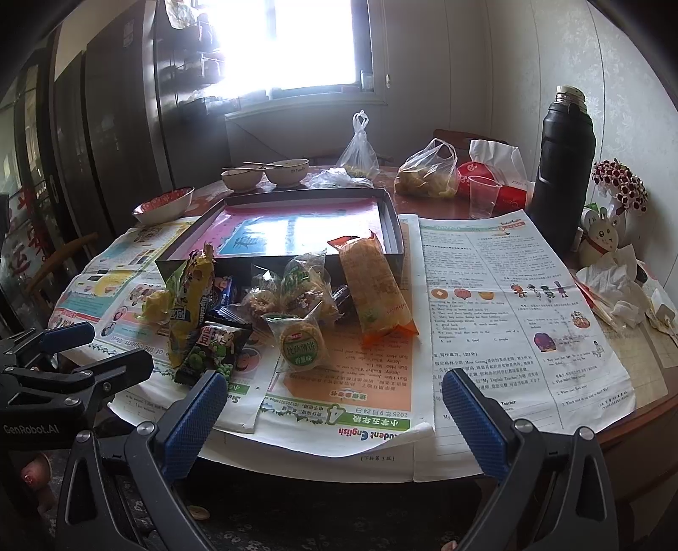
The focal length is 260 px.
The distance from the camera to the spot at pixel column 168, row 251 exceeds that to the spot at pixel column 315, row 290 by 9.6 cm.
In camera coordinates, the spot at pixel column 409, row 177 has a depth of 49.3 cm.
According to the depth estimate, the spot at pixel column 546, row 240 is 31.9 cm from the camera.
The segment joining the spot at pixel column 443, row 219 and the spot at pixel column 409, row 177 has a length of 14.5 cm.
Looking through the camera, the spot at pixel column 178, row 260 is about 26.4 cm away.
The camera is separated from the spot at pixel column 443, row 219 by 41.2 cm.
